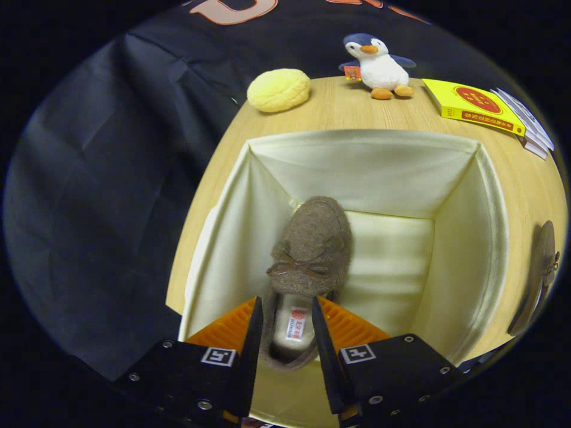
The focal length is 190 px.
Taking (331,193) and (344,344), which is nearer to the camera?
(344,344)

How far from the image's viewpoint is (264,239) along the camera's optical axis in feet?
0.675

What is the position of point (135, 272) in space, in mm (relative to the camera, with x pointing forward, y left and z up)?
(599, 622, -271)

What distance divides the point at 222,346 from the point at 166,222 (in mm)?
844

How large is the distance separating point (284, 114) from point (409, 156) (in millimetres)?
399

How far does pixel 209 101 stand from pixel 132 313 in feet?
3.737

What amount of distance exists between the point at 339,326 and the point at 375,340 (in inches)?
1.02

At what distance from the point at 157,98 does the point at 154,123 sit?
0.136m

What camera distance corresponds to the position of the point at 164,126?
0.652 meters

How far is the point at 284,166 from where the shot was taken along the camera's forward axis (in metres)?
0.194

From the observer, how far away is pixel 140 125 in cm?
54.7

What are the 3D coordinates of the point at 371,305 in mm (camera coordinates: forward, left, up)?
(198, -106, -127)

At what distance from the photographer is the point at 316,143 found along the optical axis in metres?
0.153

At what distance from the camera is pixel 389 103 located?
0.329 m

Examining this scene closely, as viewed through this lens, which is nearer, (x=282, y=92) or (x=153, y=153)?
(x=282, y=92)

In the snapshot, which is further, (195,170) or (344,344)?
(195,170)

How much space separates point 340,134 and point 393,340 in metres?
0.162

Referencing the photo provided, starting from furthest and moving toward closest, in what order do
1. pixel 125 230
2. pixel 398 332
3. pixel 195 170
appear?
pixel 195 170, pixel 125 230, pixel 398 332

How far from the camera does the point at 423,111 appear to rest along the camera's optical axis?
11.26 inches

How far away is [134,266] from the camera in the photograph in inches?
23.51

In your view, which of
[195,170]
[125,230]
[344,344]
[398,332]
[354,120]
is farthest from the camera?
[195,170]

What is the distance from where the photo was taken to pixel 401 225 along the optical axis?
22.0 centimetres

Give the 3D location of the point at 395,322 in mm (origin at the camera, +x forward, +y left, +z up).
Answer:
(176, -136, -151)
